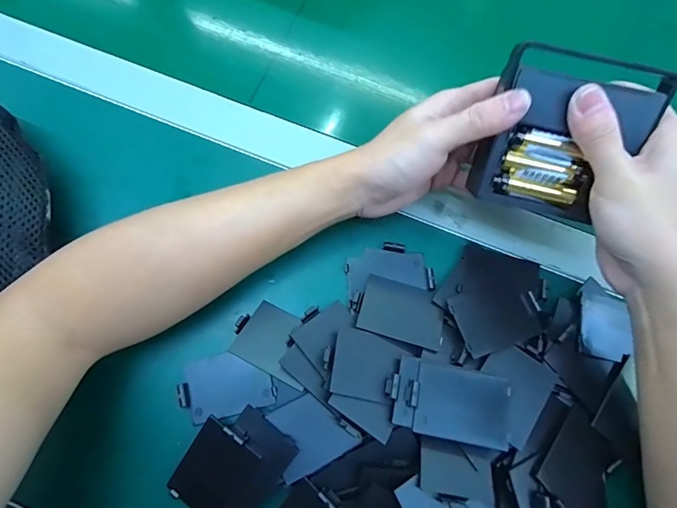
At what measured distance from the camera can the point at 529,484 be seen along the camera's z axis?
247 mm

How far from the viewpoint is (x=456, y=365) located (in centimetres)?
27.5

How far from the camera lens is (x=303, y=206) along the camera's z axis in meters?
0.269

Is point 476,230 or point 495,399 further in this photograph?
point 476,230

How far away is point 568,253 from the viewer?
0.318 metres

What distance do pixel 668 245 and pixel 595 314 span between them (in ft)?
0.297

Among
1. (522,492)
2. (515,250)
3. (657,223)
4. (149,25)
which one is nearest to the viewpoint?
(657,223)

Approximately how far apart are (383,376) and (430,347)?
0.041 metres

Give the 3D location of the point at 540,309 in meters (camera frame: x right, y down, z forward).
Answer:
(0.147, 0.041, 0.290)

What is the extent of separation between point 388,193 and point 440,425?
0.509ft

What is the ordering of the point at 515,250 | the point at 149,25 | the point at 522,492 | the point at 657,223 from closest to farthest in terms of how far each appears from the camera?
the point at 657,223
the point at 522,492
the point at 515,250
the point at 149,25

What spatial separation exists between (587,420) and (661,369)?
6.7 cm

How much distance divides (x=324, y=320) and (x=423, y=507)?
133 millimetres

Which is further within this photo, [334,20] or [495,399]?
[334,20]

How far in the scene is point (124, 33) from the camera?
92.2 centimetres

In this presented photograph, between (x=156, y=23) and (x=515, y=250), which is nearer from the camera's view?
(x=515, y=250)

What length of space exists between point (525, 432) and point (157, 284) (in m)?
0.252

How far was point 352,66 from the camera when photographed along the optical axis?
43.55 inches

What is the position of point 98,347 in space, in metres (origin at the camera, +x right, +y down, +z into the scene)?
(-0.147, 0.057, 0.243)

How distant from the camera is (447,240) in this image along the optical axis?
320 mm

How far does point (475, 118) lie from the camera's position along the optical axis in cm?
23.3

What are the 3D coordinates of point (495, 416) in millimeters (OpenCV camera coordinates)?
(103, 107, 258)

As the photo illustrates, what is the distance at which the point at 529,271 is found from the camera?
31.1 cm
